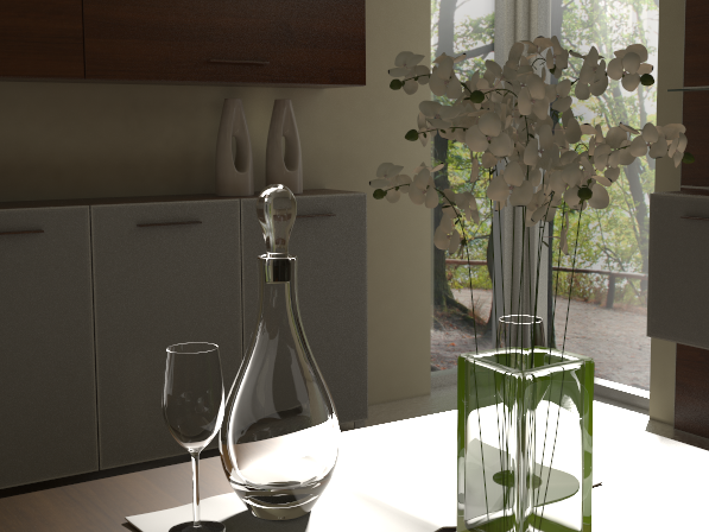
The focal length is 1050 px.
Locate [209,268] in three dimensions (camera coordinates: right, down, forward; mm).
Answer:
(-549, 10, 4049)

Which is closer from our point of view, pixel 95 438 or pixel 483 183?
pixel 95 438

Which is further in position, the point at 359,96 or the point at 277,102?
the point at 359,96

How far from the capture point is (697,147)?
4.22 meters

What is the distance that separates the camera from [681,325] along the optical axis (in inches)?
155

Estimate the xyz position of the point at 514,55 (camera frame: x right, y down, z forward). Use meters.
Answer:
(0.18, -0.24, 1.17)

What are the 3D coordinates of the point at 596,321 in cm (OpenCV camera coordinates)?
(117, 27, 502)

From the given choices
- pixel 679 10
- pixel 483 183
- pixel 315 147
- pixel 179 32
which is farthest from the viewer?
pixel 483 183

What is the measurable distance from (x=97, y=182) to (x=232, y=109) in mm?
588

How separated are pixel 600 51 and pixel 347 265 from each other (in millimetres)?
1626

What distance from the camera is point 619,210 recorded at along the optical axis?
484cm

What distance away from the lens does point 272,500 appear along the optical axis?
1330 millimetres

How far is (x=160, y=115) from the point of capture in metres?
4.24

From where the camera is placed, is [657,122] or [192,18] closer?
[192,18]

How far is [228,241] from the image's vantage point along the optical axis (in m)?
4.08

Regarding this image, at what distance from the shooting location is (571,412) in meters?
1.13

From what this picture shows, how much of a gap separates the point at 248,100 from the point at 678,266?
188cm

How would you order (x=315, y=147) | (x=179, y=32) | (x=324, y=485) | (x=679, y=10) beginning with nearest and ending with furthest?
1. (x=324, y=485)
2. (x=179, y=32)
3. (x=679, y=10)
4. (x=315, y=147)

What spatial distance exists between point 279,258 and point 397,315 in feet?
11.9

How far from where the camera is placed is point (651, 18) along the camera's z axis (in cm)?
458

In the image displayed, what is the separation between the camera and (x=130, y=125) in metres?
4.17

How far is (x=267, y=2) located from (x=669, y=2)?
5.52ft

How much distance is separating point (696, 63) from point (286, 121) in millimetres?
1687
